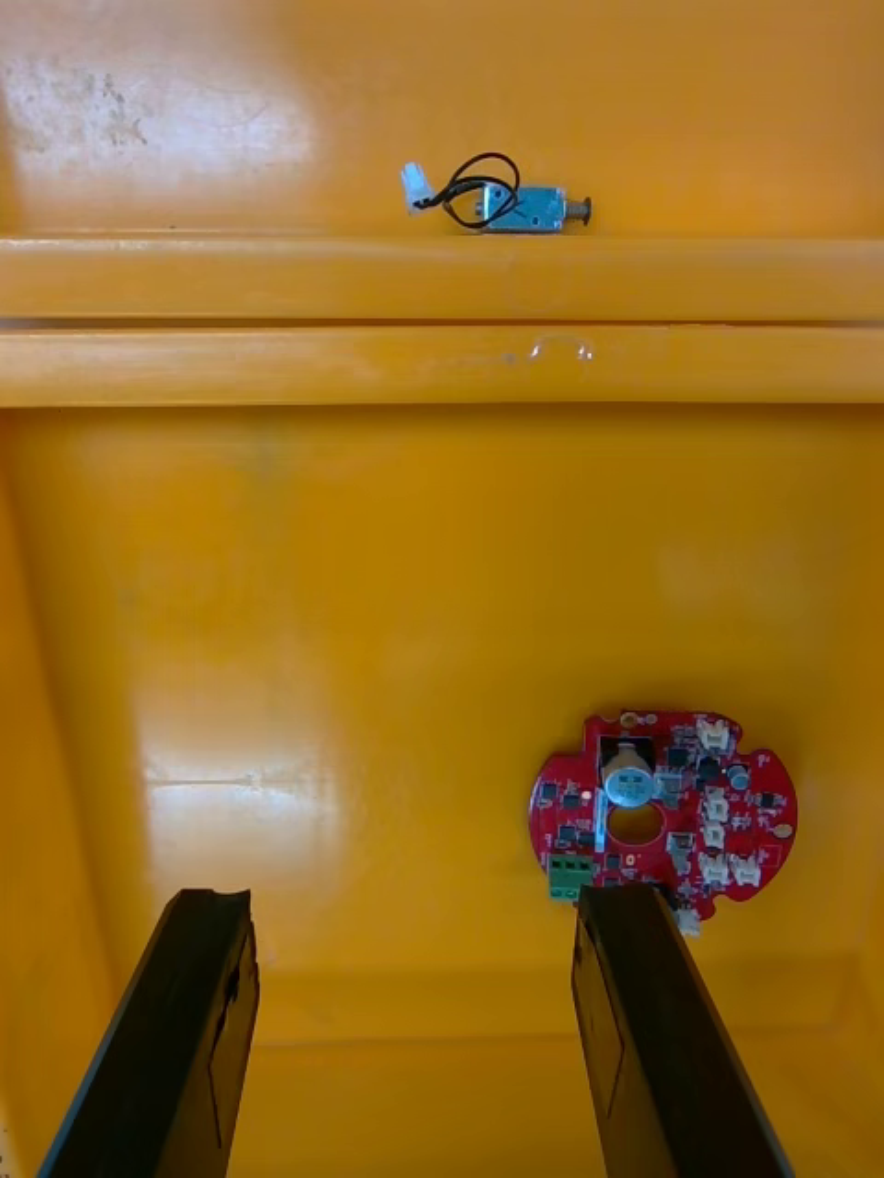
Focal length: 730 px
camera fixed. does the circuit board near (686, 807) move left or right to get centred horizontally?
=> left
Is the green terminal block near (566, 877) thinner than 1.6 inches across?
=> yes
For the circuit board near (686, 807) to reach the location of the green terminal block near (566, 877), what distances along the camera's left/right, up/down and forward/back are needed?
=> 1.5 inches to the left / 1.2 inches down / 0.6 inches forward
